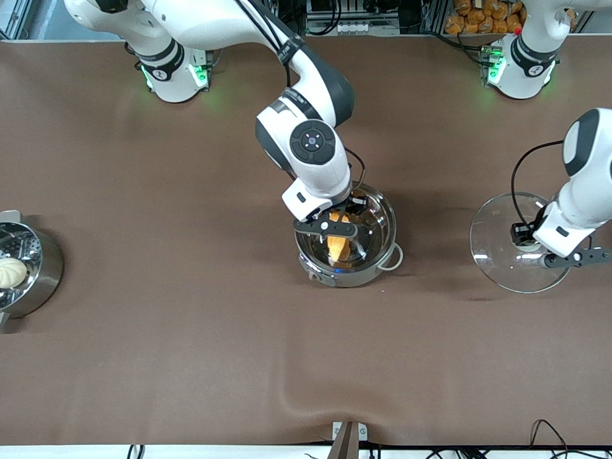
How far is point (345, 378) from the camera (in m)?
0.998
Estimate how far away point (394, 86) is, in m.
1.276
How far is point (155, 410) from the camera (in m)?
0.981
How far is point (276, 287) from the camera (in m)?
1.079
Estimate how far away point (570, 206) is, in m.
0.660
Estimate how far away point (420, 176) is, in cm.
117.8
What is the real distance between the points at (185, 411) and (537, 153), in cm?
113.6
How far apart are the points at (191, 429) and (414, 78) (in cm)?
113.0
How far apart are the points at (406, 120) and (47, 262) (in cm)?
103.6
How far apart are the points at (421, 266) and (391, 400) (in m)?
0.332
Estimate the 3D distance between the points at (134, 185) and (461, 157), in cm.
93.0
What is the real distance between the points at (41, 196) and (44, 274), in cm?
26.8
